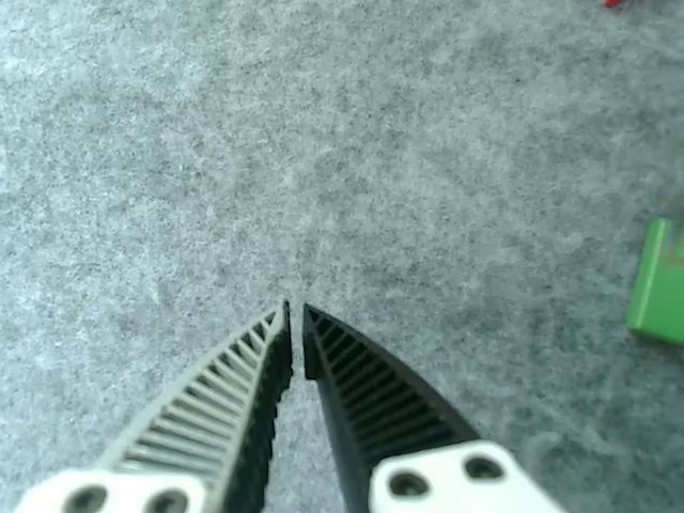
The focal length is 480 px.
Q1. For this image, determine the depth of point (424, 16). (Unit: cm)
A1. 16.3 cm

Q2. I want the depth gap: how far behind point (528, 352) is point (263, 16) in cm?
A2. 2.8 cm

Q3. What is the depth value of point (136, 68) in cm?
A3. 17.5 cm

Q4. Depth check: is point (480, 372) in front of point (175, 204) from the camera's point of view? Write 1 for yes and 0 for no.
A4. 1

Q5. Please tell me the depth of point (572, 327) as seen from the camera. (Unit: cm)
A5. 14.2 cm

Q6. How far is it from point (572, 327) over to point (175, 204) in cm?
A6. 13.3 cm

